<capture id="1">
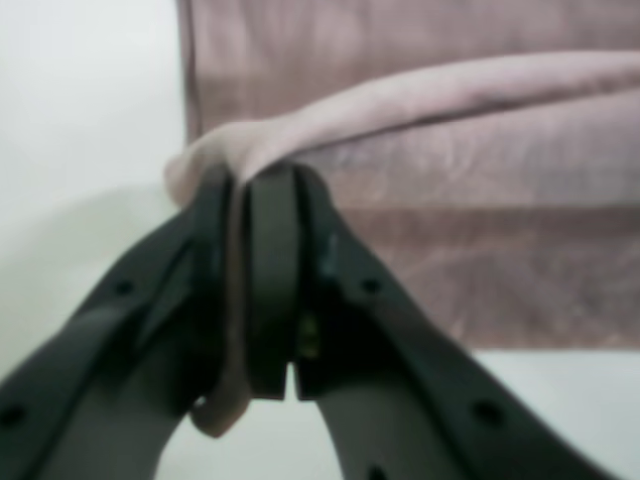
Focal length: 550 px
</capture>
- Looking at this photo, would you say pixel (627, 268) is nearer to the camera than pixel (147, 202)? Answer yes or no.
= yes
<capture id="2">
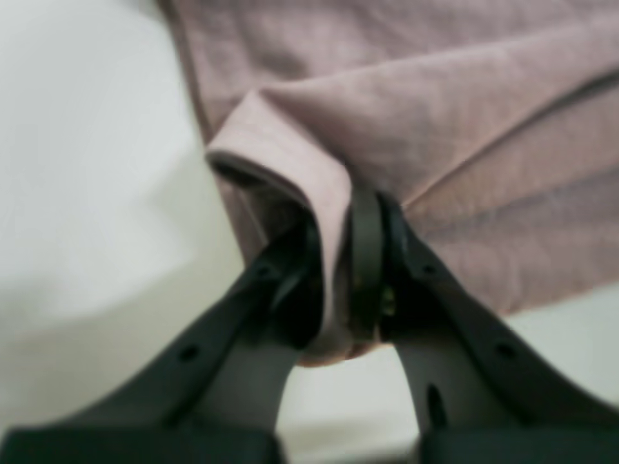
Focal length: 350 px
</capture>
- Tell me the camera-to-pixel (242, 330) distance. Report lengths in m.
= 0.070
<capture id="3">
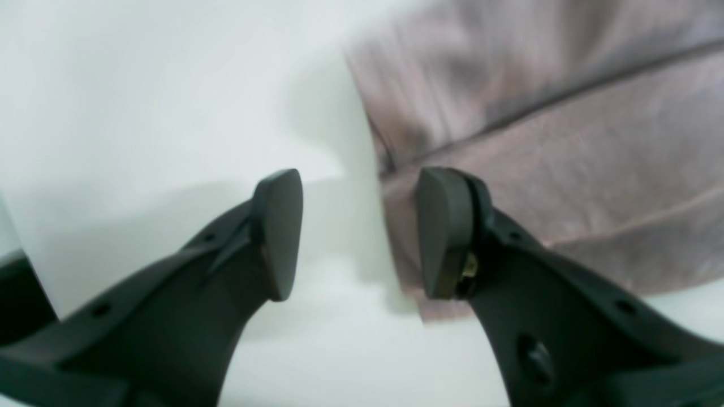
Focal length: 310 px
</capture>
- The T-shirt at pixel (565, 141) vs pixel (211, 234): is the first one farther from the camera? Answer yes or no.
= yes
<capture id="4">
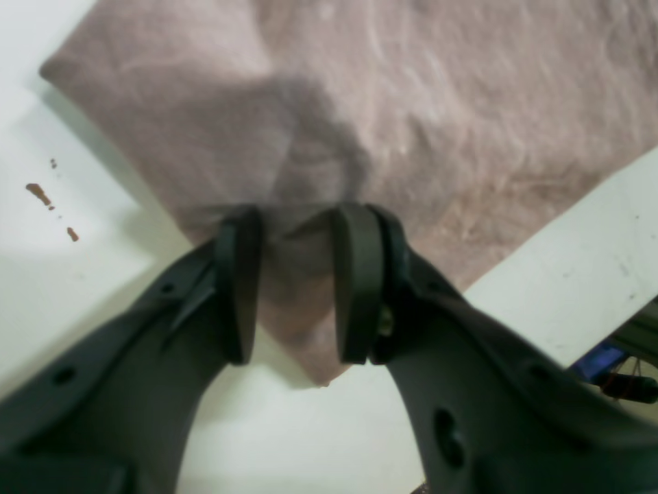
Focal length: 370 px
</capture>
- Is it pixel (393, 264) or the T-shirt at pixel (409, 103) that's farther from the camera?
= T-shirt at pixel (409, 103)
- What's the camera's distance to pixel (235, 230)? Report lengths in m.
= 0.087
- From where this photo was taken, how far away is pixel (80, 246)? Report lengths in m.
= 0.124
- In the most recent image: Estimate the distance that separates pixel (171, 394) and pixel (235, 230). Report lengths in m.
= 0.038
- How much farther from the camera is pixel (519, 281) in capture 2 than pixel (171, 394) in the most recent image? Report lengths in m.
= 0.035
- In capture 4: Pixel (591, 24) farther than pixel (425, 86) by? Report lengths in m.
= 0.021
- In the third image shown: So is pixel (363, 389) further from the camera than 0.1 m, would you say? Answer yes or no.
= yes
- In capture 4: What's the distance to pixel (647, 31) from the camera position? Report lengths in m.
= 0.149
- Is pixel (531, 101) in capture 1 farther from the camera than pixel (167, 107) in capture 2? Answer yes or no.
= yes
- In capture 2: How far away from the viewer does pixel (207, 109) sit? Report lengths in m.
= 0.128
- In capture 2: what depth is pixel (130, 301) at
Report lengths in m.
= 0.149
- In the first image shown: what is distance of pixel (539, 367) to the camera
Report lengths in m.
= 0.180
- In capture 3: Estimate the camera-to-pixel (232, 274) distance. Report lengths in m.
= 0.079
